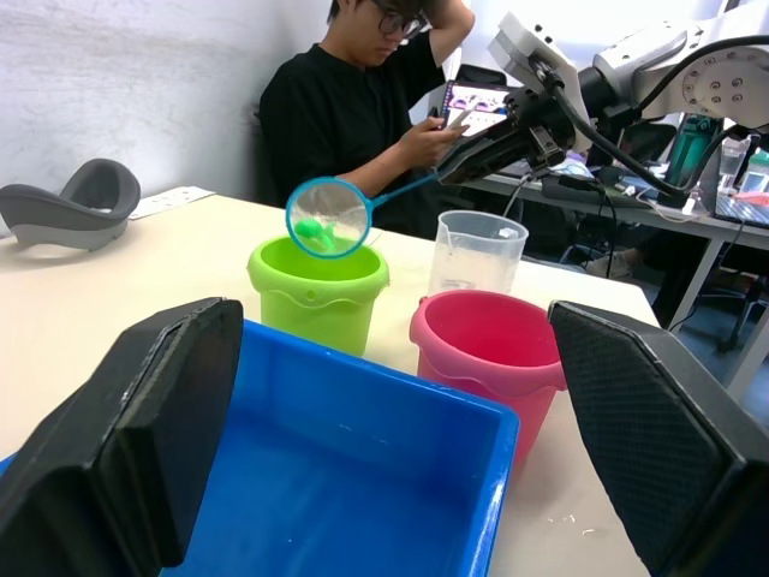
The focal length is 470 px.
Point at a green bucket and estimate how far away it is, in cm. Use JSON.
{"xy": [316, 299], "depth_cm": 36.7}
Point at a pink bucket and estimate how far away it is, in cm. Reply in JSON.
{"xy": [487, 343], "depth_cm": 38.6}
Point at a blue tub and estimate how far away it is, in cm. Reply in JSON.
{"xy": [356, 469], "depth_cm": 30.1}
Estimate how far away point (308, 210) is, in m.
0.432
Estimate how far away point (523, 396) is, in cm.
28.8
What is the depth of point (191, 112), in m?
0.912
